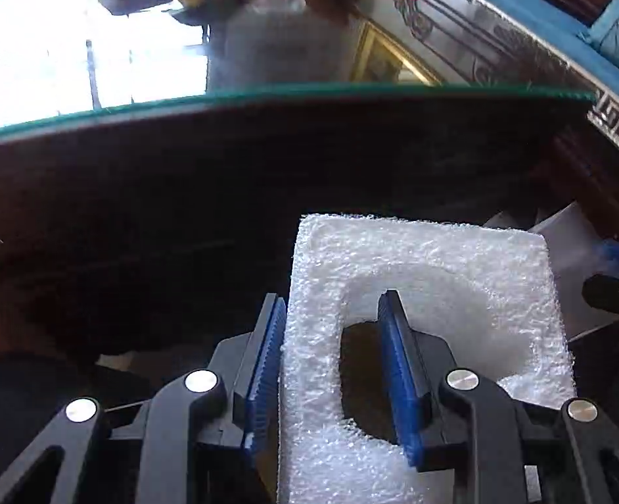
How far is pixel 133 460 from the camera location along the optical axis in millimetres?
69

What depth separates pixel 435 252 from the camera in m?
0.117

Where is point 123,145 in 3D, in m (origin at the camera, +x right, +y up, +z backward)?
(-0.104, 0.056, -0.202)

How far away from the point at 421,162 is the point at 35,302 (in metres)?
0.346

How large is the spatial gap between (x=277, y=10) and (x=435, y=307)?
28.2 cm

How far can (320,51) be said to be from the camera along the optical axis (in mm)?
253

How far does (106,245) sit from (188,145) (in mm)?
107

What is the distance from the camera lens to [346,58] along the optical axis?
25.3 centimetres

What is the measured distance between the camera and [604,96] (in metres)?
0.632

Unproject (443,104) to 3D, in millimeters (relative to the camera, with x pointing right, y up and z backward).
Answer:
(95, 104, -262)

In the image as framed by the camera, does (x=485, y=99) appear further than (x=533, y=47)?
No

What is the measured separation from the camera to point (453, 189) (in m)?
0.391

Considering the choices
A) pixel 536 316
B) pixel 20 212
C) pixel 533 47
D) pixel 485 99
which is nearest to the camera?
pixel 536 316

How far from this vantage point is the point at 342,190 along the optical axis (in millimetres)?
321

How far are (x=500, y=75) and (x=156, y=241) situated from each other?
0.313m

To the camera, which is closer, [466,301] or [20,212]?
[466,301]

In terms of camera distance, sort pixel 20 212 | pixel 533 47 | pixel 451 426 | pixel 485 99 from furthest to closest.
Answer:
pixel 533 47 → pixel 485 99 → pixel 20 212 → pixel 451 426

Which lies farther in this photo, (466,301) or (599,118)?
(599,118)

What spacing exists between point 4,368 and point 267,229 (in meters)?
0.220

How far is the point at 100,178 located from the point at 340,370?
192mm

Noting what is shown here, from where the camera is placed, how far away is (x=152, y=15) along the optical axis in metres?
0.251

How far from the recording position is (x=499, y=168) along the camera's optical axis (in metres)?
0.401

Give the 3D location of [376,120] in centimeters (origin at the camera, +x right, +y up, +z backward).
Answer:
(4.5, 8.8, -25.8)
